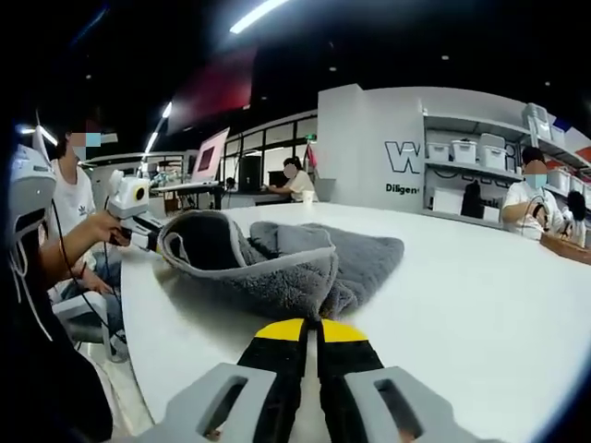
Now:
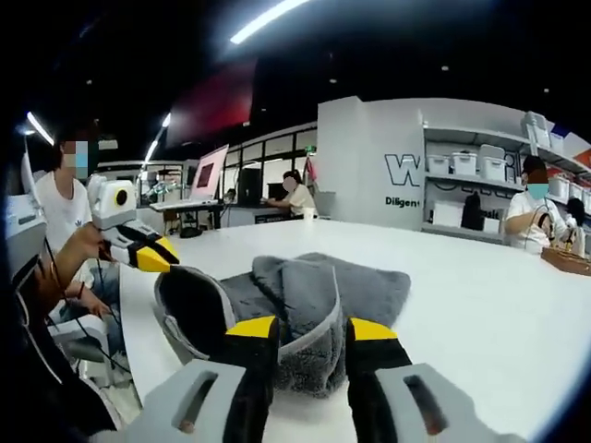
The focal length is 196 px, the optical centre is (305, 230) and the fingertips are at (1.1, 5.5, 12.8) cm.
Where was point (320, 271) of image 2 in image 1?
[315, 234]
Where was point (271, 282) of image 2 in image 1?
[267, 241]
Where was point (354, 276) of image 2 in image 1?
[347, 240]
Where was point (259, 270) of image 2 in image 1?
[257, 233]
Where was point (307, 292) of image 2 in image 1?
[300, 247]
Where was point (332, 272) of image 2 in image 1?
[327, 235]
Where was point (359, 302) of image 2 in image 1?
[350, 259]
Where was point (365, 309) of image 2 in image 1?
[355, 265]
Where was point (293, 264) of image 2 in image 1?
[288, 227]
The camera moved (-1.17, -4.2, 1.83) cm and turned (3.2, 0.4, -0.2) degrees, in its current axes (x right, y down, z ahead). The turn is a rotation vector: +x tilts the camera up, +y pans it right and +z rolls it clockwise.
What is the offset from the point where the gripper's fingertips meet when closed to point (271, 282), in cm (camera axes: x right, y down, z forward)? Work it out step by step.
Same point in image 1: (267, 241)
Lens distortion: too large to triangulate
Depth ≈ 27.4 cm
Right of the camera ≈ -4.9 cm
Down from the camera ≈ 7.6 cm
Offset = (right, down, depth) - fingertips = (-4.9, 7.6, 27.4) - (1.1, 5.5, 12.8) = (-6.0, 2.1, 14.6) cm
Would the fingertips close on that exact spot? no
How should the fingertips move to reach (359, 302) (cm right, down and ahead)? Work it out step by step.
Same point in image 1: (350, 259)
Lens distortion: too large to triangulate
Depth ≈ 24.5 cm
Right of the camera ≈ 7.3 cm
Down from the camera ≈ 9.7 cm
Offset = (right, down, depth) - fingertips = (7.3, 9.7, 24.5) - (1.1, 5.5, 12.8) = (6.2, 4.2, 11.7) cm
Would the fingertips close on that exact spot? no
